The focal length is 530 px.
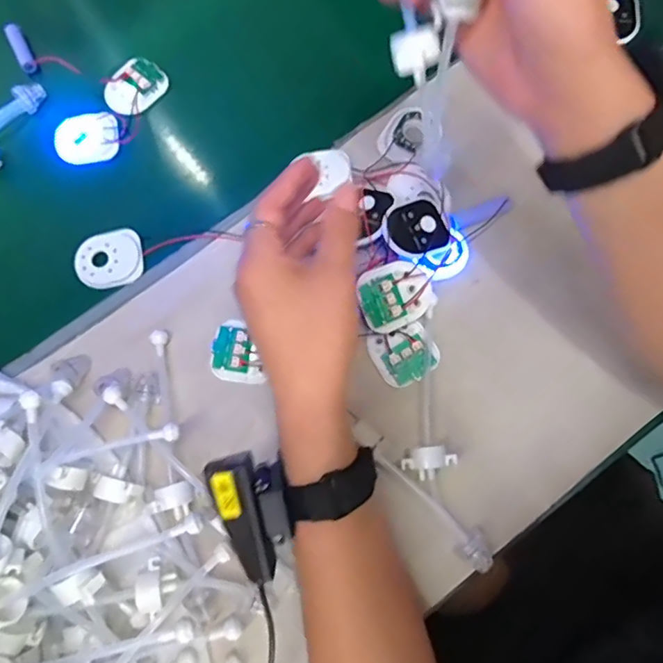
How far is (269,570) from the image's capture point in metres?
0.30

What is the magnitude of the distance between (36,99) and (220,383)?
33.6 cm

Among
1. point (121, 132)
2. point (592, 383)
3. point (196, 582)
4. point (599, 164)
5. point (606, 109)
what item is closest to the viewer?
point (606, 109)

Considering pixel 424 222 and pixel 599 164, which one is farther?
pixel 424 222

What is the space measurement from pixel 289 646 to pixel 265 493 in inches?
6.16

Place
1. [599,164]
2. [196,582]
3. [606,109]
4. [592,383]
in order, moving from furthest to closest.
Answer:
[592,383], [196,582], [599,164], [606,109]

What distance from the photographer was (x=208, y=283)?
0.45 metres

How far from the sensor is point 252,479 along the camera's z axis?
0.30m

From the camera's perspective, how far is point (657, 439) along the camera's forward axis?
561 mm

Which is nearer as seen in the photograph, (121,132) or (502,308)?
(502,308)

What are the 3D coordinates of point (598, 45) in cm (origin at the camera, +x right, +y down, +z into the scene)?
(12.6, -13.5, 25.3)

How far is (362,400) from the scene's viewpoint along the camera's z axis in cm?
42.3

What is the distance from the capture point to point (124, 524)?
1.318 feet

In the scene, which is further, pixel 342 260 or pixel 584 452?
pixel 584 452

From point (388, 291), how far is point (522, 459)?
0.16 m

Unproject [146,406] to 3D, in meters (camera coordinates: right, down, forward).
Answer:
(-0.140, 0.056, 0.403)

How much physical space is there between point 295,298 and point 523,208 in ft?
0.82

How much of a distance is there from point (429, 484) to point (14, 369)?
1.117ft

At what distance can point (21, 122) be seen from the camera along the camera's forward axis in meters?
0.51

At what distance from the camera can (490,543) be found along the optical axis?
381mm

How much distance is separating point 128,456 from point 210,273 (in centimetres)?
15.9

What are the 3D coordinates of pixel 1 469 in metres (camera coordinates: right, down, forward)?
(-0.229, 0.096, 0.370)

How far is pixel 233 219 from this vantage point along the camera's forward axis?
461mm
